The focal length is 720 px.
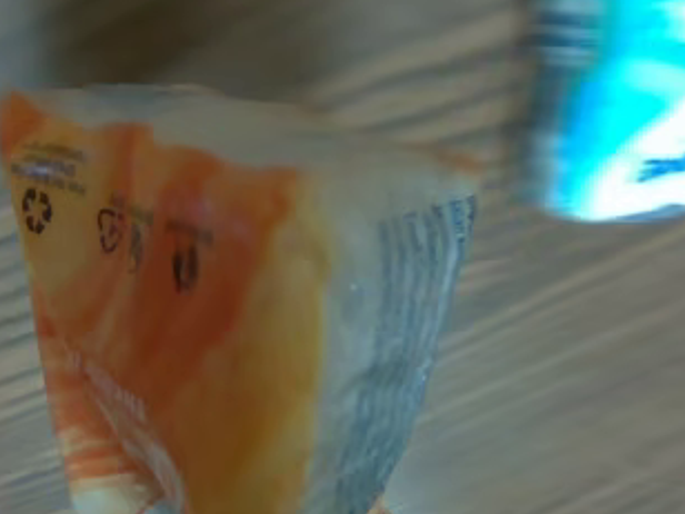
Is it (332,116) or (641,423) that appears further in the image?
(641,423)

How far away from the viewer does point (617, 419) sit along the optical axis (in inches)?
9.20

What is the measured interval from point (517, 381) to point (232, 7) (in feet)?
0.437

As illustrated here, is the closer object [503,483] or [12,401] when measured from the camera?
[12,401]

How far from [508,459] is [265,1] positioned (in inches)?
6.18

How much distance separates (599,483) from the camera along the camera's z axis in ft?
0.804

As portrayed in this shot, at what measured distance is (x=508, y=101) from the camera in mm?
179

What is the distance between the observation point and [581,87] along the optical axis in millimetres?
168

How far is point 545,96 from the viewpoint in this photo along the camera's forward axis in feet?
0.584

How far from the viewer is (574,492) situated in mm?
245

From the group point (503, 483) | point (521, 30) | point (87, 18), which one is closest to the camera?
point (87, 18)

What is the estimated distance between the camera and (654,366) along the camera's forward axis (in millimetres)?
227

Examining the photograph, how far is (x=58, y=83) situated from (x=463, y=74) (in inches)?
3.61

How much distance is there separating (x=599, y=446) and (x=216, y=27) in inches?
6.94

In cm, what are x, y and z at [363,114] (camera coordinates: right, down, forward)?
(0.5, -3.3, 17.3)

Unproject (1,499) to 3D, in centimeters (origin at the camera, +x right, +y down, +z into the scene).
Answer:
(-9.9, 7.0, 19.7)

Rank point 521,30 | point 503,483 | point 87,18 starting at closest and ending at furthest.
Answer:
point 87,18, point 521,30, point 503,483

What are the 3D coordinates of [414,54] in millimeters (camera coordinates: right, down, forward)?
(16, -46, 169)

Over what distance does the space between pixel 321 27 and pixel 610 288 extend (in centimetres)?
11.1

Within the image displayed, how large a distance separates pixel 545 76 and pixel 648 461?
14.2 cm

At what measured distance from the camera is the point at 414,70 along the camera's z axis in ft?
0.561

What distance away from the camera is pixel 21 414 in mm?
187
